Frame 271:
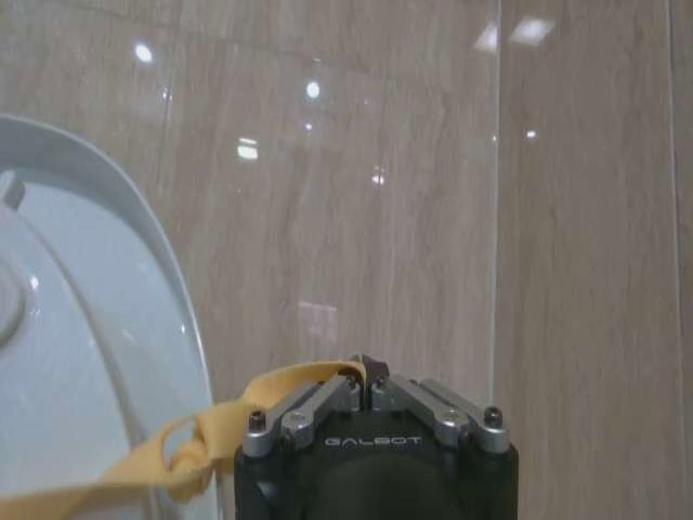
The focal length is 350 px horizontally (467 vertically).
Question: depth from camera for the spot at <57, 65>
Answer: That's 44.7 cm.

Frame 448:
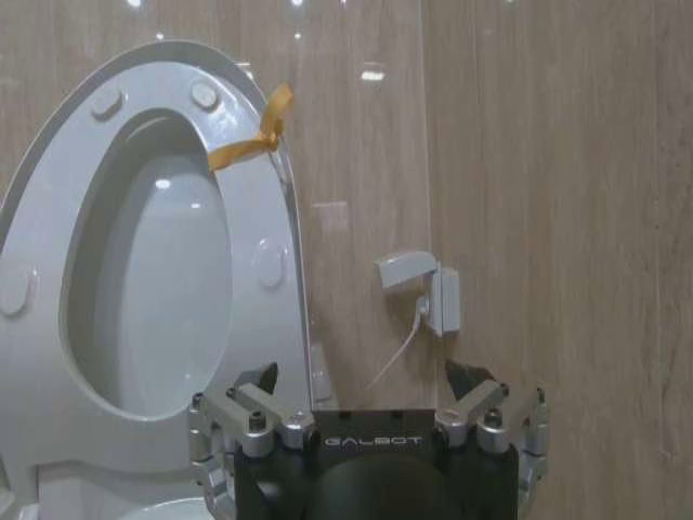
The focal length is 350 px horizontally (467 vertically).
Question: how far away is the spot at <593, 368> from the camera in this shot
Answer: Roughly 36.2 cm.

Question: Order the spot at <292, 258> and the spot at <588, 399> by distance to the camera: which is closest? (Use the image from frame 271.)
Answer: The spot at <588, 399>.

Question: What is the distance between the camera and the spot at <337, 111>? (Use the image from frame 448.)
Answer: 75.7 cm.

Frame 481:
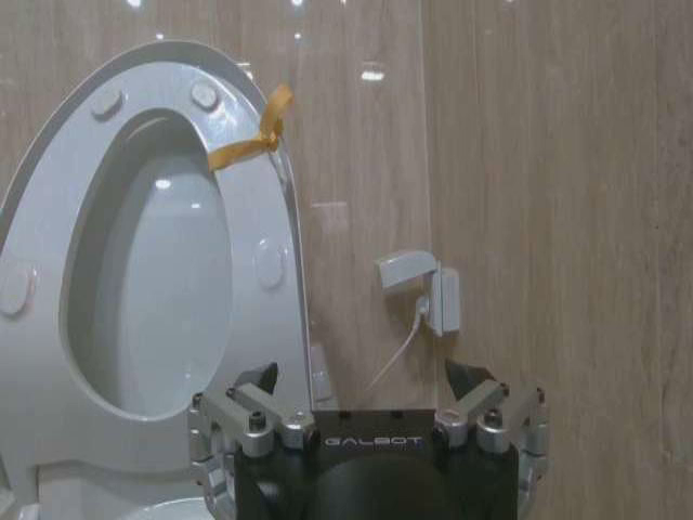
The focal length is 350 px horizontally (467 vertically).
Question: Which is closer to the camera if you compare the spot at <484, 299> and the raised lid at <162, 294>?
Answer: The raised lid at <162, 294> is nearer.

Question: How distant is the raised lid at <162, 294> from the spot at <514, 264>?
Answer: It's about 49.9 cm.

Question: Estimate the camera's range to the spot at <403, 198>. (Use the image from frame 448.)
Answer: Looks like 75.4 cm.

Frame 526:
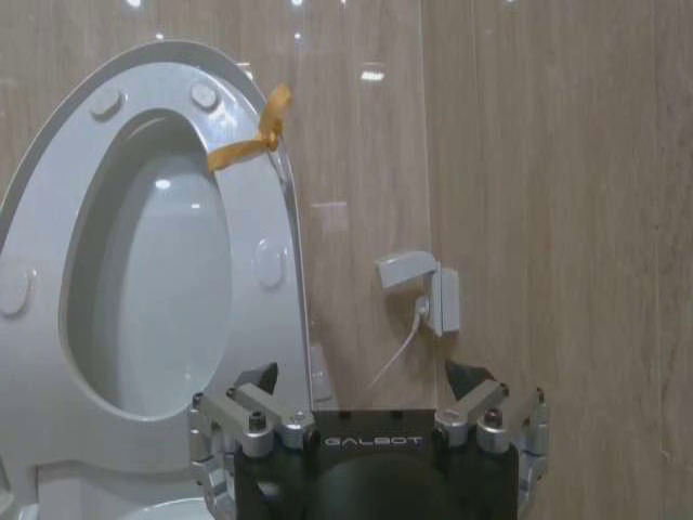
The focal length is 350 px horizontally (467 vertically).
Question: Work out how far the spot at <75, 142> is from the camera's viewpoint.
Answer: That's 45.3 cm.

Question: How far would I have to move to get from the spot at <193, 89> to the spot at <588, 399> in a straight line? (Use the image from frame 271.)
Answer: Looks like 53.4 cm.

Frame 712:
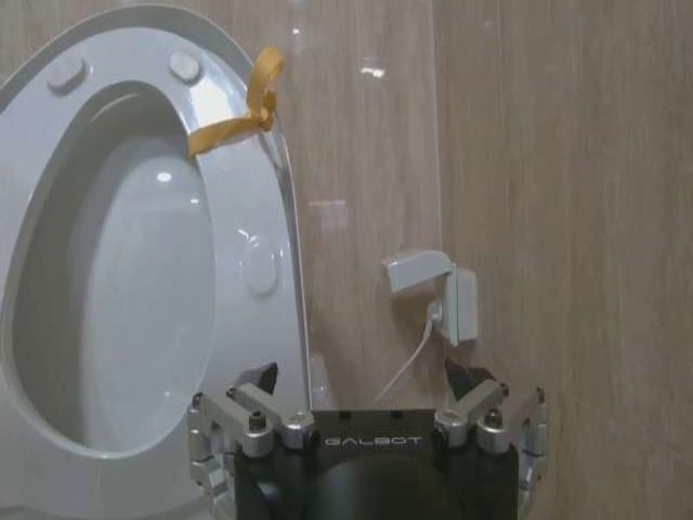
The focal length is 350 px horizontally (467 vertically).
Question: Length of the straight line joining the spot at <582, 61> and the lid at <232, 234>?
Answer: My estimate is 38.4 cm.

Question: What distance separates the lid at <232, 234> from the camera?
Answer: Around 35.2 cm.

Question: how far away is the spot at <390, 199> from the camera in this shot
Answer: Estimated at 67.8 cm.

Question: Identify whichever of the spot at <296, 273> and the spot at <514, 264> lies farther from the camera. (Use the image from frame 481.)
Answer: The more distant is the spot at <514, 264>.

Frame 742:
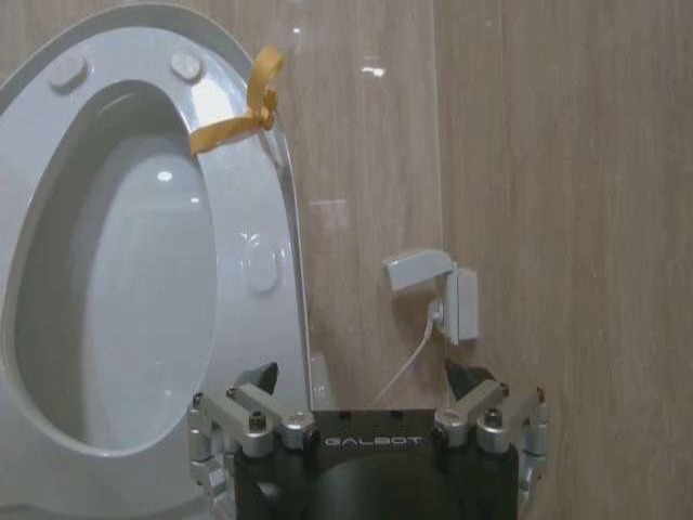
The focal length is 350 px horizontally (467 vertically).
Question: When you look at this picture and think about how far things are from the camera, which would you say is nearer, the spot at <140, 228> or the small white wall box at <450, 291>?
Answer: That would be the spot at <140, 228>.

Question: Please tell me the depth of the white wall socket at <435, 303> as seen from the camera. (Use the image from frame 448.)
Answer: It's about 68.4 cm away.

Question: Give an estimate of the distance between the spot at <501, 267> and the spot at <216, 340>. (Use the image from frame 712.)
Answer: Approximately 41.2 cm.

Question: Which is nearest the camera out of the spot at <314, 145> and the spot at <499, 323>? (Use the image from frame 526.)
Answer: The spot at <499, 323> is closer.

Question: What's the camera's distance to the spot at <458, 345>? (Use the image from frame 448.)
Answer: Estimated at 69.6 cm.

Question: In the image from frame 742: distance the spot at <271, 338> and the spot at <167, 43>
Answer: Just about 30.1 cm.

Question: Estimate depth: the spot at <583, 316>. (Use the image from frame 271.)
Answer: The camera is 36.0 cm from the spot at <583, 316>.

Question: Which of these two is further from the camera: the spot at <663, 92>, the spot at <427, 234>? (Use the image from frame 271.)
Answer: My answer is the spot at <427, 234>.

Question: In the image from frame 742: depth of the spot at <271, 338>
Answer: The depth is 32.9 cm.

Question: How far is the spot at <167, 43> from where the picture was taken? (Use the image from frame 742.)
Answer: Its depth is about 41.5 cm.

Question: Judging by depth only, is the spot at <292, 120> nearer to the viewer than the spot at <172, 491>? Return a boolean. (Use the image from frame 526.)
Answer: False

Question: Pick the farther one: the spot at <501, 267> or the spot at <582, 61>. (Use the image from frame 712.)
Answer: It's the spot at <501, 267>.

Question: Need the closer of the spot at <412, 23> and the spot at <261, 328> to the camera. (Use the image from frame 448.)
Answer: Looks like the spot at <261, 328>.

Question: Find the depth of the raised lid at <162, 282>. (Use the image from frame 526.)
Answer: Somewhere near 49.1 cm.

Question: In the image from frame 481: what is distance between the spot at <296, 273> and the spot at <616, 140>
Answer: It's about 33.8 cm.

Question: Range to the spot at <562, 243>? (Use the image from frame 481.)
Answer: It's roughly 40.2 cm from the lens.

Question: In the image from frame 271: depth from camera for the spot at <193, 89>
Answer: 46.1 cm, roughly.

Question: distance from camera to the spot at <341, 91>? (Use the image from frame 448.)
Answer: About 76.0 cm from the camera.

